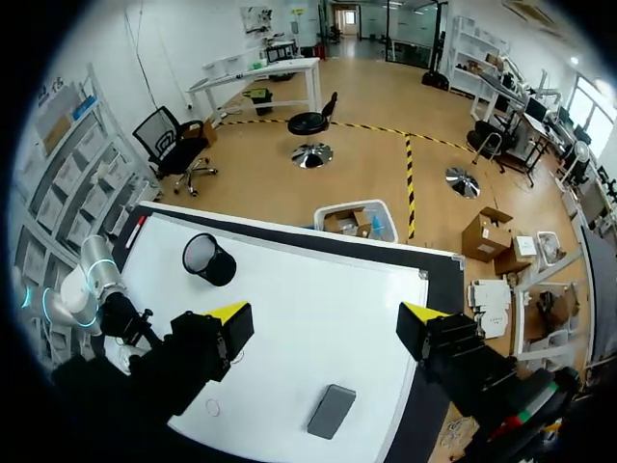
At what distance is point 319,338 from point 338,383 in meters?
0.099

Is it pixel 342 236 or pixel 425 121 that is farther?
pixel 425 121

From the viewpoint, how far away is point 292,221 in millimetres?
1461

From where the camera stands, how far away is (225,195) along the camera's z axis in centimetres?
166.0

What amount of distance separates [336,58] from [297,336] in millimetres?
6214

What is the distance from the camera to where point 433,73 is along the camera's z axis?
271.8cm

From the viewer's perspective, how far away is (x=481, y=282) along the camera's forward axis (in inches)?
38.45

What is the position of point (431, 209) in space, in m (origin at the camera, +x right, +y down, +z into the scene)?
(0.848, -0.168, 1.386)

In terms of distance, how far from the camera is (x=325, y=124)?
141.6 centimetres

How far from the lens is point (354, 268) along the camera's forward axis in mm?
408

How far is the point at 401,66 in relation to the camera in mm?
3641

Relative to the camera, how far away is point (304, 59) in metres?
1.555

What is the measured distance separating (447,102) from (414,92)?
0.625m

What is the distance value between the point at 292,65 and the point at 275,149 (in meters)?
0.904

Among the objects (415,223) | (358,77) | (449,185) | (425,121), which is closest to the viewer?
(415,223)

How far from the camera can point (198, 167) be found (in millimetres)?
1889

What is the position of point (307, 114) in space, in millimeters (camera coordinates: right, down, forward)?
(-112, -968, 1476)

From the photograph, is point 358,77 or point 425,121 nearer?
point 425,121

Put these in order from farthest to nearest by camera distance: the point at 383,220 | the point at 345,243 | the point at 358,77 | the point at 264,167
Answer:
1. the point at 358,77
2. the point at 264,167
3. the point at 383,220
4. the point at 345,243

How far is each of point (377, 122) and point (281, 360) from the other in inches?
93.86

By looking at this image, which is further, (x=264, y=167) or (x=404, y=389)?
(x=264, y=167)

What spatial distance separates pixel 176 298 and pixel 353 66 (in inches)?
204.14

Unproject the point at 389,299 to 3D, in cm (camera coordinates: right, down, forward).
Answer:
(13.6, 13.3, 36.8)
